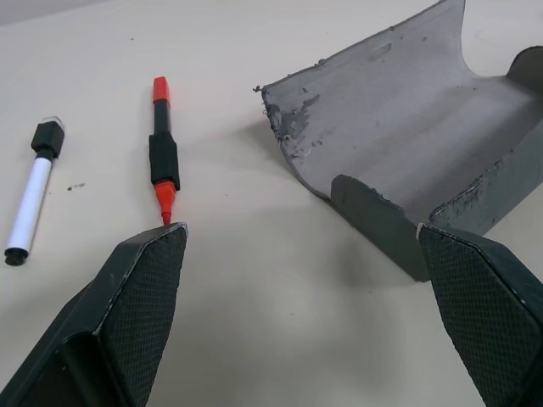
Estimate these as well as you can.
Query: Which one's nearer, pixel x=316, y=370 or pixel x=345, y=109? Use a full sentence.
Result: Comparing pixel x=316, y=370 with pixel x=345, y=109, the nearer to the camera is pixel x=316, y=370.
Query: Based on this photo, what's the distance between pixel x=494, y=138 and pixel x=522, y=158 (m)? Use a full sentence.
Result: Pixel x=522, y=158 lies at a distance from pixel x=494, y=138 of about 0.060 m.
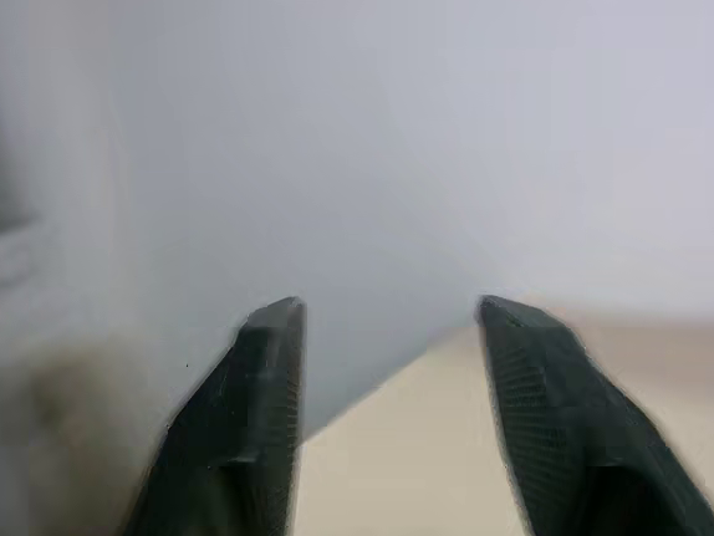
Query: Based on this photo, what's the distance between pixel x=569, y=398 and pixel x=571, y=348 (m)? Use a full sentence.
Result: Pixel x=571, y=348 lies at a distance from pixel x=569, y=398 of about 0.011 m.
